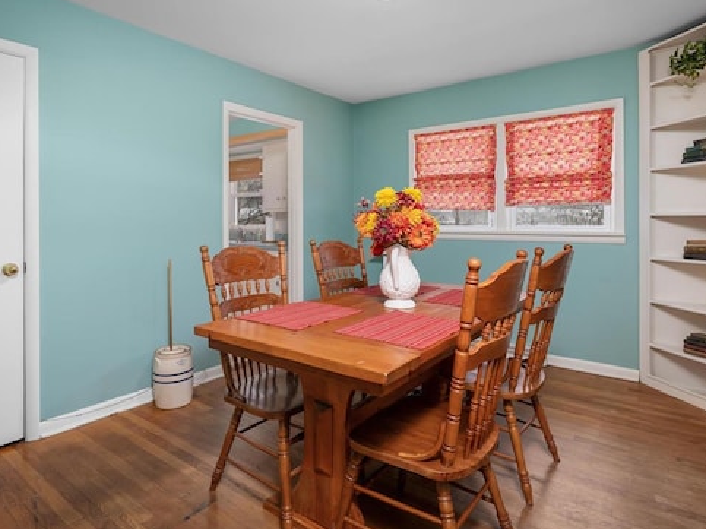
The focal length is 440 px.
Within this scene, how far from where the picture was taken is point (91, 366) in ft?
8.58

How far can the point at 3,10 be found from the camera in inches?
86.3

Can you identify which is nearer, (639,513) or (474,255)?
(639,513)

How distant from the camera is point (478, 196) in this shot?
3.98 m

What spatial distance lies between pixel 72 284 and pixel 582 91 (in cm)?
379

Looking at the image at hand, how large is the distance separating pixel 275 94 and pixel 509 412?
3.12 metres

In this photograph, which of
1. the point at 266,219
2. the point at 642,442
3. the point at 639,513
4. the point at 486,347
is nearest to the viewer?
the point at 486,347

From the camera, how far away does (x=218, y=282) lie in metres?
1.96

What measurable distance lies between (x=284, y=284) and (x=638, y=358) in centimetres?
269

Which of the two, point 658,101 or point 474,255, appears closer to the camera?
point 658,101

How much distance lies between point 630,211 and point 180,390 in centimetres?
338

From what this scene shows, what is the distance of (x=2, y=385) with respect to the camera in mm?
2253

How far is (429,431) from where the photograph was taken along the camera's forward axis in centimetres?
148

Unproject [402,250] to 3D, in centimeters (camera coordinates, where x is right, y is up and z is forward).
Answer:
(23, 7, 210)

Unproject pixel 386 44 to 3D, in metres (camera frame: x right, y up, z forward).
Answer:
(0.24, 1.58, 3.13)

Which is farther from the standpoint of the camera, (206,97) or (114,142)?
(206,97)

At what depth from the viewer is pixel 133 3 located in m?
2.48

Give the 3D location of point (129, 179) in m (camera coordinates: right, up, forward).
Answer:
(-1.43, 0.55, 2.76)

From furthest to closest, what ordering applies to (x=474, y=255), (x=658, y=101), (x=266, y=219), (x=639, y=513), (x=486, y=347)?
1. (x=266, y=219)
2. (x=474, y=255)
3. (x=658, y=101)
4. (x=639, y=513)
5. (x=486, y=347)

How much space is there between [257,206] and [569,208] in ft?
11.2

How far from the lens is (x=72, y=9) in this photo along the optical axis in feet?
8.05

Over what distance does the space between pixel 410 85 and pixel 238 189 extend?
2.62m

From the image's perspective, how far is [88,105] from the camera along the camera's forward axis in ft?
8.32
